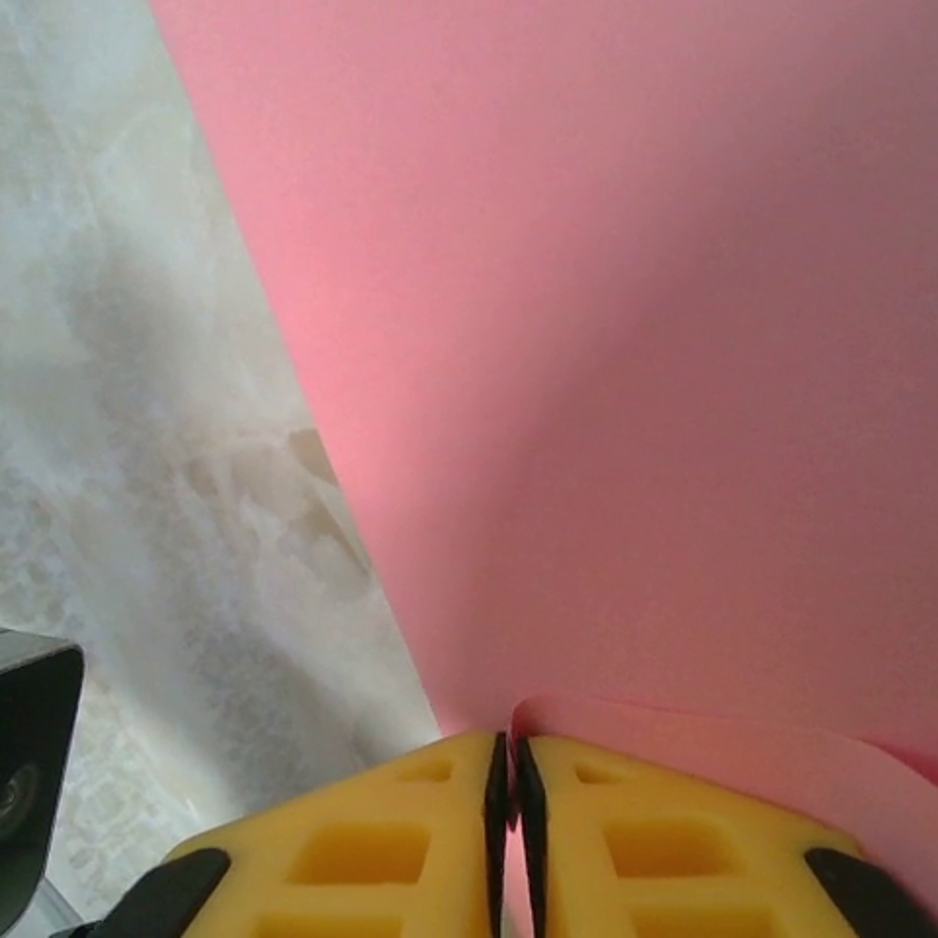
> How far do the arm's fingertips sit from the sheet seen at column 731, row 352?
0.059 m away.
